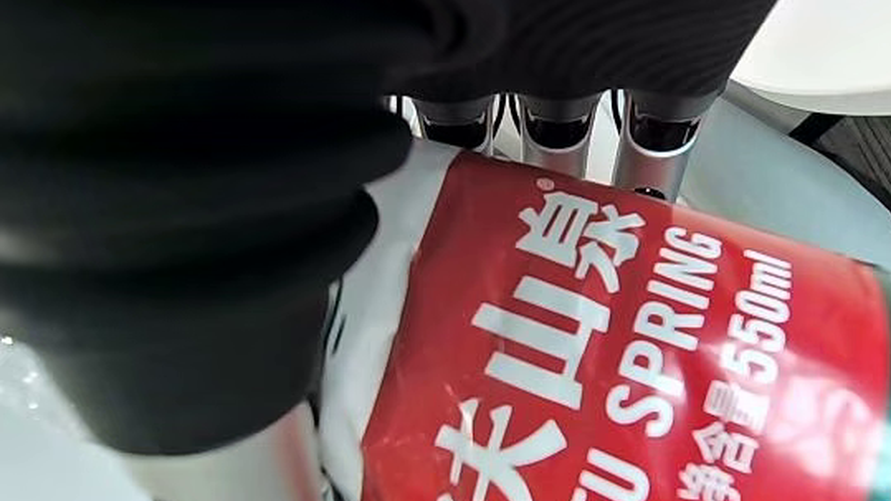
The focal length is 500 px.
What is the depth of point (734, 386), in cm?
7.2
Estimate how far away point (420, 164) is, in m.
0.089
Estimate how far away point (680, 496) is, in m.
0.069
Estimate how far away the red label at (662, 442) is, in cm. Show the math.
Actual size: about 7.1 cm
Edge pixels: (389, 368), (869, 499)
Size in the image = sqrt((869 - 389)^2 + (499 - 368)^2) = 498 px
Depth = focal length * actual size / size in the image = 500 * 7.1 / 498 = 7.1 cm
